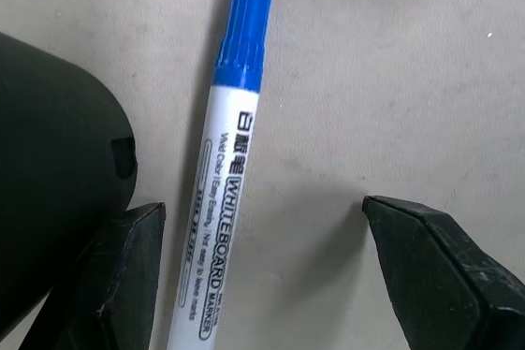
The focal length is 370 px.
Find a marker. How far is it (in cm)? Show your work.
Position in the image: (218, 179)
Endpoints: (198, 159), (245, 167)
Size in pixels = sqrt((245 - 198)**2 + (167 - 159)**2) = 48 px
Actual size ~ 1.3 cm
Depth = focal length * actual size / size in pixels = 370 * 1.3 / 48 = 10.0 cm
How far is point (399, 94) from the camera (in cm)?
10.1
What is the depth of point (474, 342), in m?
0.062
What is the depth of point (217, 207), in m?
0.098
